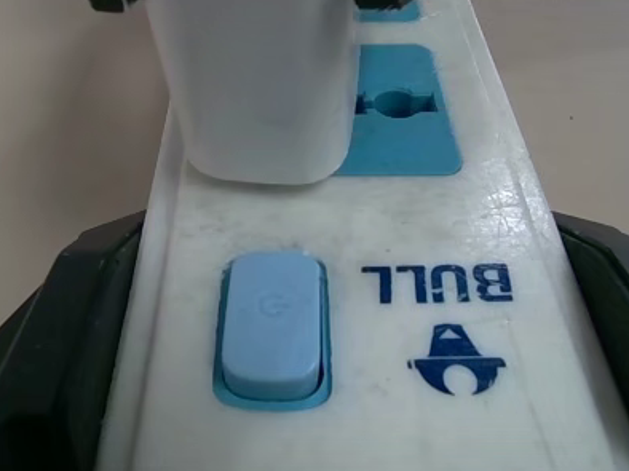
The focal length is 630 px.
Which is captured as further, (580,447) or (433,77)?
(433,77)

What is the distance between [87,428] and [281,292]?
1.03 inches

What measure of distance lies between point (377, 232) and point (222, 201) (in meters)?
0.02

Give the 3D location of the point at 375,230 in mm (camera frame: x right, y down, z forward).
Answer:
(8, -1, 87)

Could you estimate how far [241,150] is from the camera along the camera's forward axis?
0.269 feet

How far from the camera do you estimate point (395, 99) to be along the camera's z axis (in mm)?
105

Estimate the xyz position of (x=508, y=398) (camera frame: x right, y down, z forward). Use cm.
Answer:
(2.1, 1.8, 7.2)

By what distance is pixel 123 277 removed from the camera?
0.268 feet

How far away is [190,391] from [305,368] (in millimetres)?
13

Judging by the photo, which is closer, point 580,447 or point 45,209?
point 580,447

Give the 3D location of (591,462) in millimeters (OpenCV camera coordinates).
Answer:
(29, 23, 68)

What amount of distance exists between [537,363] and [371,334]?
19 mm

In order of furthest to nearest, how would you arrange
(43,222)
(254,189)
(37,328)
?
(43,222) → (254,189) → (37,328)

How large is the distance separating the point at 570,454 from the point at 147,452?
1.74 inches

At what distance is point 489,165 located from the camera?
0.10 meters

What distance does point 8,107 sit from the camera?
0.14 metres

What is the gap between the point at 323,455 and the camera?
0.223 ft

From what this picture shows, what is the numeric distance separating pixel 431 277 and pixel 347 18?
0.04 meters

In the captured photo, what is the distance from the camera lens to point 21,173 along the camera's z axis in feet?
0.41

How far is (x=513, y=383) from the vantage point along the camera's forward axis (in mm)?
73

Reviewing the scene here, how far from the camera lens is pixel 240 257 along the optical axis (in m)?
0.08

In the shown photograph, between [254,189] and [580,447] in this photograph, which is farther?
[254,189]

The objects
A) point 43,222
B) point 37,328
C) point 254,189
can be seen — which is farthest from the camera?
point 43,222
